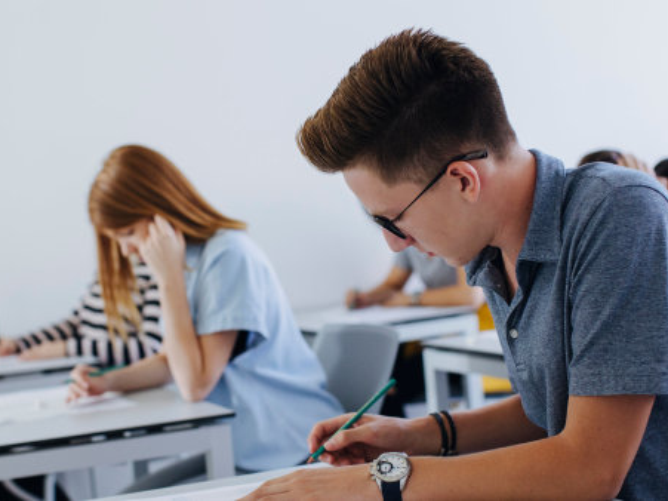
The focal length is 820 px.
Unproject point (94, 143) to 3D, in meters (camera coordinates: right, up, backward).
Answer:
(-1.05, 0.47, -3.56)

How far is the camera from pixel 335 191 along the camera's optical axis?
4.14 meters

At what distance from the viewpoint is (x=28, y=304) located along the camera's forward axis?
3424mm

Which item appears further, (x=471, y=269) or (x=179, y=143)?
(x=179, y=143)

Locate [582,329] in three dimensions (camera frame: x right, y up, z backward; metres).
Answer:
(0.27, -0.09, -0.91)

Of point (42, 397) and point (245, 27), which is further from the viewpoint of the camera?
point (245, 27)

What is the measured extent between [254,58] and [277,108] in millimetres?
264

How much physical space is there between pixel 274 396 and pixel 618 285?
123 centimetres

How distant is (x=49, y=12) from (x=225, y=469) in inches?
101

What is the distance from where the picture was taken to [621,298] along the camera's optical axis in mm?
878

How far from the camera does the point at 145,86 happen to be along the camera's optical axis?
145 inches

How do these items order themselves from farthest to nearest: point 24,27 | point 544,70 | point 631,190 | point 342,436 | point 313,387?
point 544,70, point 24,27, point 313,387, point 342,436, point 631,190

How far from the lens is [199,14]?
382 cm

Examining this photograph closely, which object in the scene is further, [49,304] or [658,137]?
[658,137]

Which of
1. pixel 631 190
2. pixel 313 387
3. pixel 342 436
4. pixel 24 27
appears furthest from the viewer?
pixel 24 27

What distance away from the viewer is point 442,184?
3.22ft

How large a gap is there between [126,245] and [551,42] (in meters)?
3.38

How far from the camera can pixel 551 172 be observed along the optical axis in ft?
3.36

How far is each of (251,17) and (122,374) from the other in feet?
7.84

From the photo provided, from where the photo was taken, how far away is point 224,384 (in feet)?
6.52

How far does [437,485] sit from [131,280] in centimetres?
164

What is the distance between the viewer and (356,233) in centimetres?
421

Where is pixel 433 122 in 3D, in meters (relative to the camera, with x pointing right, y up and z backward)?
(0.12, 0.15, -0.96)
